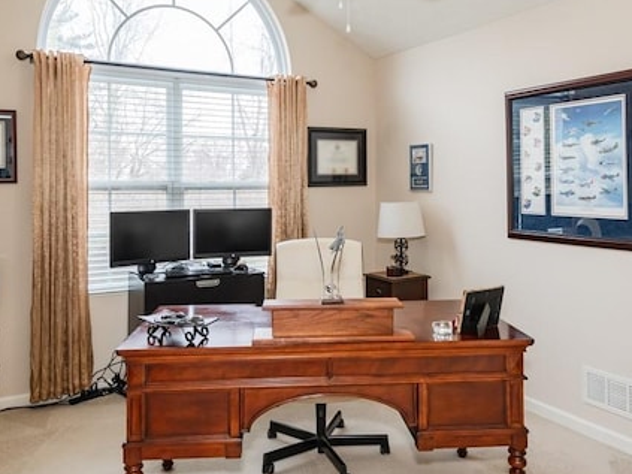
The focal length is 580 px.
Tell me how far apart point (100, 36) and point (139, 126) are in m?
0.69

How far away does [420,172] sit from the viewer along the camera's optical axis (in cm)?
451

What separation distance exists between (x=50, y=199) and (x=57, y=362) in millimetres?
1054

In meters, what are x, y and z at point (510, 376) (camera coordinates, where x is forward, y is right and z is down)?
(2.25, 0.76, 0.54)

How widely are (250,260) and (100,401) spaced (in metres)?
1.47

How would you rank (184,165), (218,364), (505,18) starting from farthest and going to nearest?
(184,165) > (505,18) > (218,364)

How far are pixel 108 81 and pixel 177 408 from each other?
2.72 metres

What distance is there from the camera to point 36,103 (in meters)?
3.70

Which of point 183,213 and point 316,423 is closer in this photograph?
point 316,423

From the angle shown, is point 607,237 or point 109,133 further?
point 109,133

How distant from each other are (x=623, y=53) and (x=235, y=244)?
9.02ft

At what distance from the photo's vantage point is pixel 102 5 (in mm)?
4115

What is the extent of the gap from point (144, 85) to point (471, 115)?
235 centimetres

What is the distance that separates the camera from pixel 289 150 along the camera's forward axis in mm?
4544

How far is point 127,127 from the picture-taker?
4159 mm

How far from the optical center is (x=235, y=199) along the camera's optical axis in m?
4.57

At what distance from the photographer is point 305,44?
4678mm

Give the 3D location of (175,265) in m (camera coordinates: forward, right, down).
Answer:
(4.21, -1.01, 0.20)

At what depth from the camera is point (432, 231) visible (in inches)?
175

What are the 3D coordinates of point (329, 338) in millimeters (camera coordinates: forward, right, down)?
(2243, 53, 388)

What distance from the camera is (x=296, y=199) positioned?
4.59 m

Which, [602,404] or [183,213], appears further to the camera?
[183,213]

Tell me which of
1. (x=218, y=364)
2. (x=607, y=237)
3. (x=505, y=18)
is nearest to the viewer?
(x=218, y=364)
